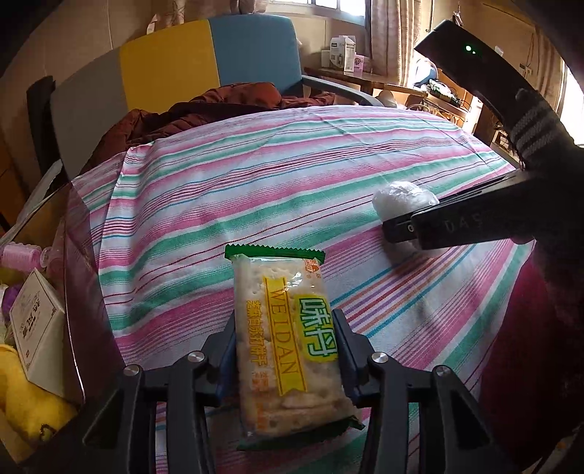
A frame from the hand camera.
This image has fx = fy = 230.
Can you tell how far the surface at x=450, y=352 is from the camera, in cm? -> about 10.9 cm
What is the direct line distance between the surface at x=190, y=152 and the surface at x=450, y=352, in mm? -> about 361 mm
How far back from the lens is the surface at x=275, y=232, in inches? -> about 6.9 in
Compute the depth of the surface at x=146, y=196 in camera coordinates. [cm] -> about 21.6 cm
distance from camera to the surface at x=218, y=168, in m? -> about 0.240 m
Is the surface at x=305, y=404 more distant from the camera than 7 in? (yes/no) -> no
